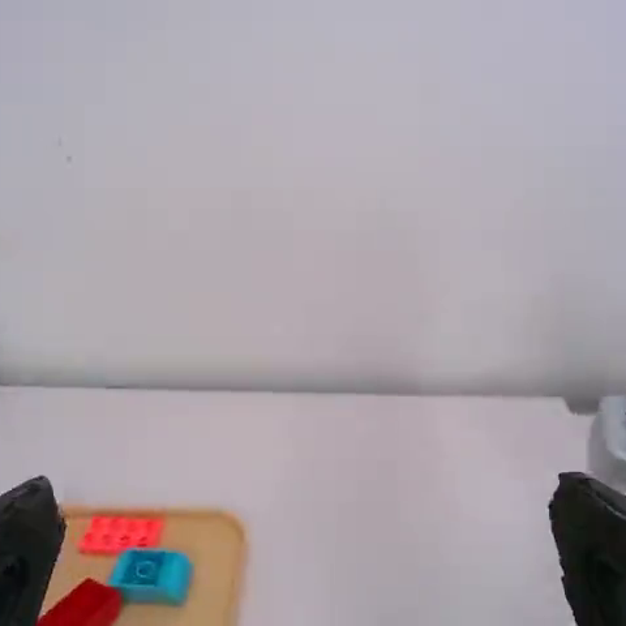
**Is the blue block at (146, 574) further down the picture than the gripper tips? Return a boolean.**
True.

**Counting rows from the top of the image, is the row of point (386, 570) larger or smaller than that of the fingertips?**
Larger.

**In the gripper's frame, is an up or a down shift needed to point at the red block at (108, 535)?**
Down.

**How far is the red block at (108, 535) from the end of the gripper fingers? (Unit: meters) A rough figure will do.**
0.40 m.

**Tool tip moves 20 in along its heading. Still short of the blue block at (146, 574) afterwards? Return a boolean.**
False

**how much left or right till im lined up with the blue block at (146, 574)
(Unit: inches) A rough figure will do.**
5 in to the left.

